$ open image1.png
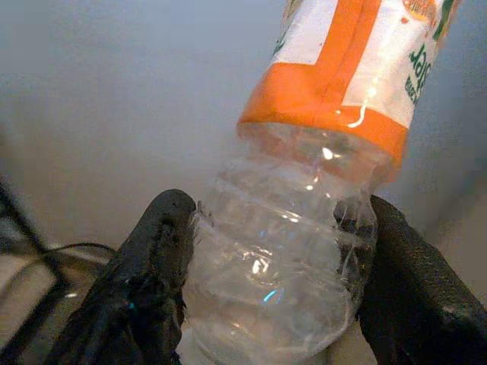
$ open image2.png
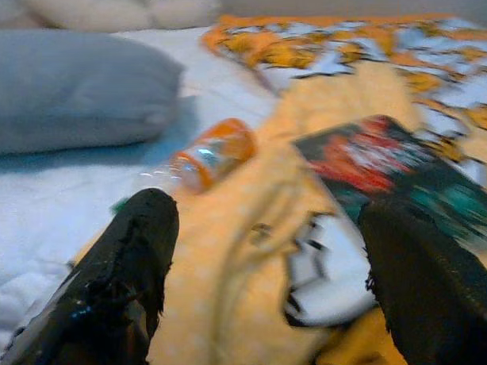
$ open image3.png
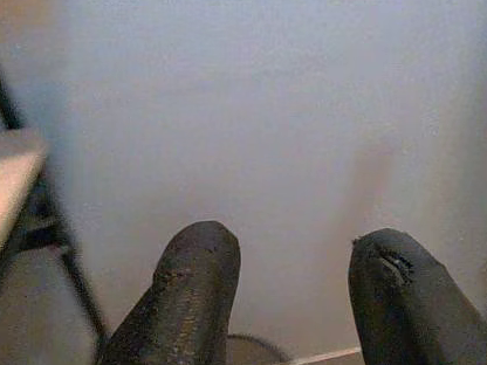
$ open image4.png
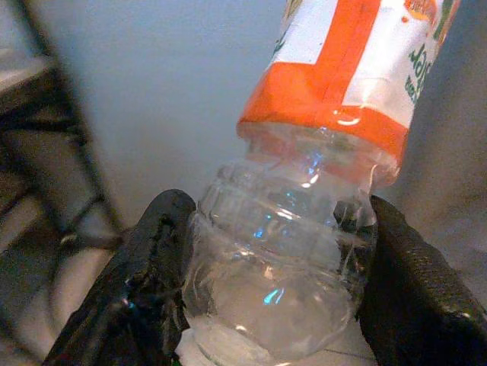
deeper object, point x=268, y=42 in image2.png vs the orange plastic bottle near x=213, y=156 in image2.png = Point x=268, y=42 in image2.png.
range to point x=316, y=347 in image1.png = 0.073 metres.
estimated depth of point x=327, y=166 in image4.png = 0.070 metres.
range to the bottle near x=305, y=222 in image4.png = 0.069 metres.
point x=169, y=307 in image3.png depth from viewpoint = 0.067 metres.
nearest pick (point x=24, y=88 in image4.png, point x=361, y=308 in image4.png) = Point x=361, y=308 in image4.png.
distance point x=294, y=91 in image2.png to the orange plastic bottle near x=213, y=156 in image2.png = 0.192 metres.
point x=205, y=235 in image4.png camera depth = 0.075 metres.
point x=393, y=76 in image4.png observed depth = 0.071 metres.
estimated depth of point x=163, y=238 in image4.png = 0.071 metres.
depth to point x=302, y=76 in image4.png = 0.072 metres.
